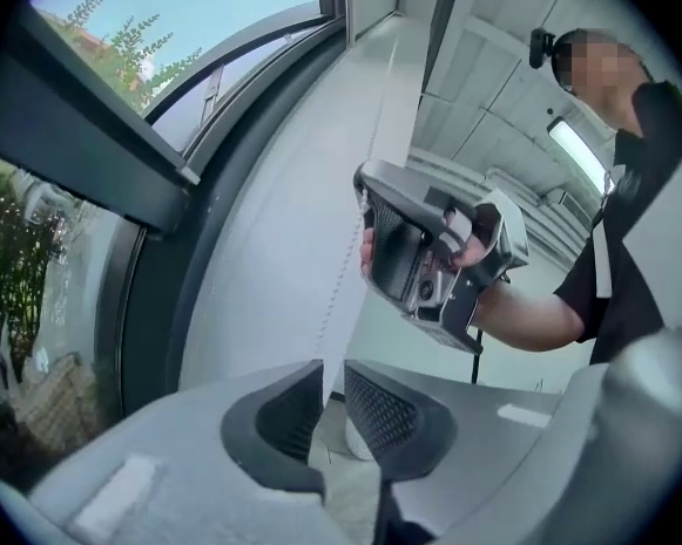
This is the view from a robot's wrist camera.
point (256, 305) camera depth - 22 cm
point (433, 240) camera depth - 15 cm
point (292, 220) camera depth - 23 cm
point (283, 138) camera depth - 26 cm
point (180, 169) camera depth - 16 cm
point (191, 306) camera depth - 21 cm
